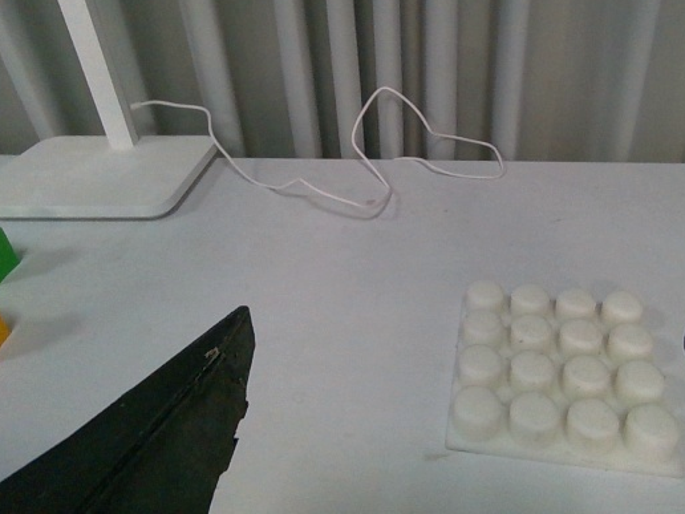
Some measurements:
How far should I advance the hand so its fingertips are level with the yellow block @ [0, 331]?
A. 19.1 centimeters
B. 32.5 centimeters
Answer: A.
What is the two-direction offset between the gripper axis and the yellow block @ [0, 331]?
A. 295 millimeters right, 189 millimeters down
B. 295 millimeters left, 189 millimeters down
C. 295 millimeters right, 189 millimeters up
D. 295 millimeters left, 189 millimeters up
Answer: B.
